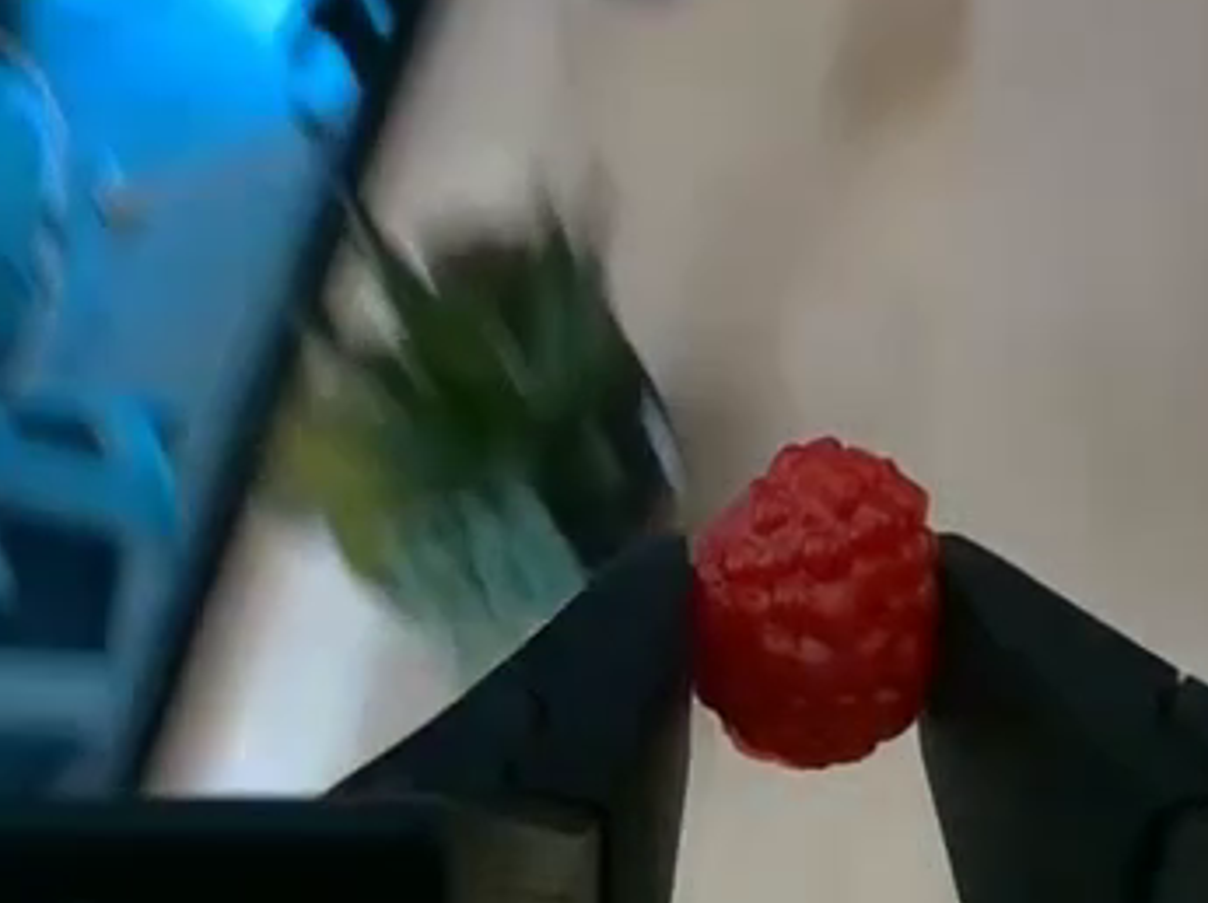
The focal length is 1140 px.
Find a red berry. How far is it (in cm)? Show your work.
Location: (807, 603)
Endpoints: (817, 439), (817, 768)
Size in pixels = 768 - 439 = 329 px
Real size ~ 2.9 cm
Distance from the camera = focal length * real size / size in pixels = 1140 * 2.9 / 329 = 10.0 cm
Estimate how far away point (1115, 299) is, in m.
0.285
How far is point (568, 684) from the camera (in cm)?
7.4
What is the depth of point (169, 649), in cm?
43.1
